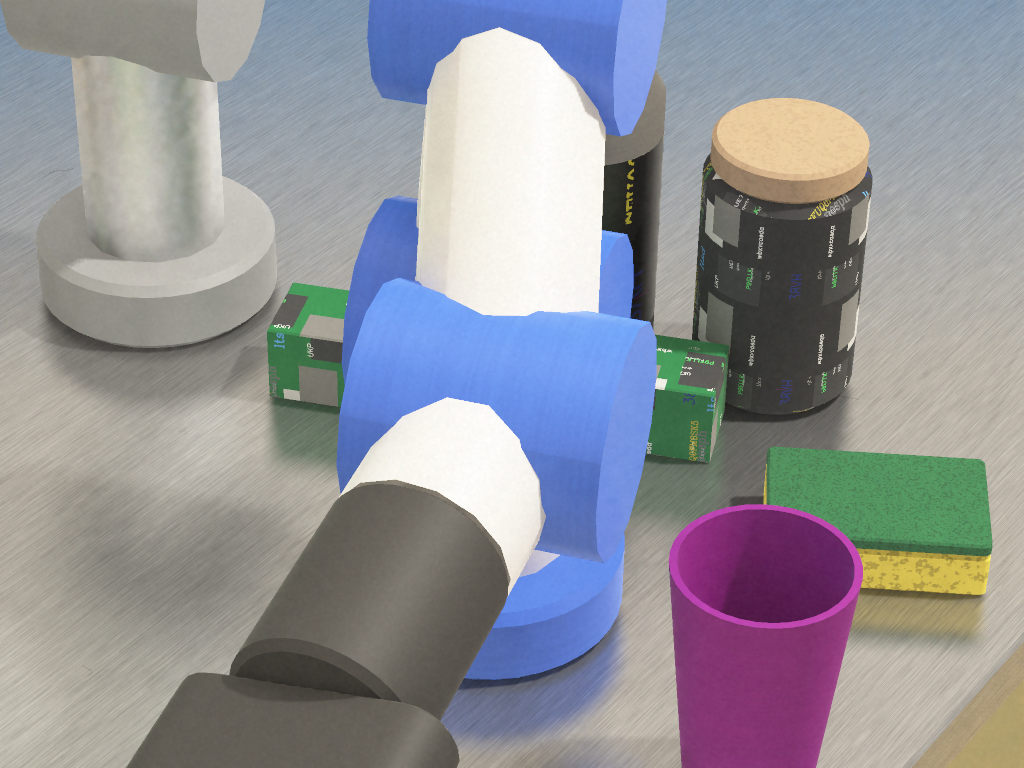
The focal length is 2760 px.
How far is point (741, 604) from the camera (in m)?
1.048
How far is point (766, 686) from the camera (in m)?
0.992
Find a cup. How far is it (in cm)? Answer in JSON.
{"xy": [751, 665], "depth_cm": 98.5}
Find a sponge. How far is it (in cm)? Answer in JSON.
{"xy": [894, 513], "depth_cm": 115.6}
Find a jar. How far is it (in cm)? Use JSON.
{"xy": [783, 251], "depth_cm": 119.8}
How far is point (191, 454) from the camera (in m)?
1.227
